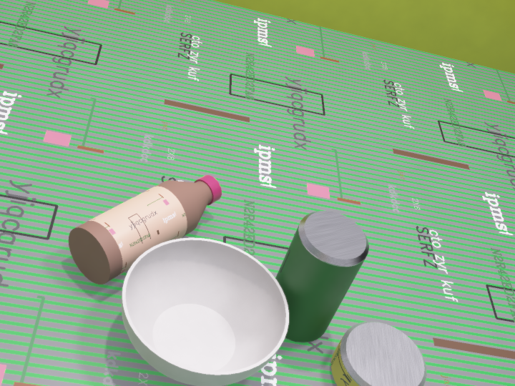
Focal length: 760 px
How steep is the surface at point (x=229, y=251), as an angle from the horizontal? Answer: 86°
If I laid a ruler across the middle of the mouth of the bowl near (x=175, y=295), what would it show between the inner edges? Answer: 0.142m
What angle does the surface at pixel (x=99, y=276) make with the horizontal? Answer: 90°
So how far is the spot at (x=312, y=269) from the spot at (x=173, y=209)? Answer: 0.159m
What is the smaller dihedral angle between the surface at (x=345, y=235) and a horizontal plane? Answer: 0°
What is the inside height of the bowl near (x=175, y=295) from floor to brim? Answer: 0.054m
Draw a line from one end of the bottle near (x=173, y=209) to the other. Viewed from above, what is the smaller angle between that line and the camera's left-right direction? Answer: 49°
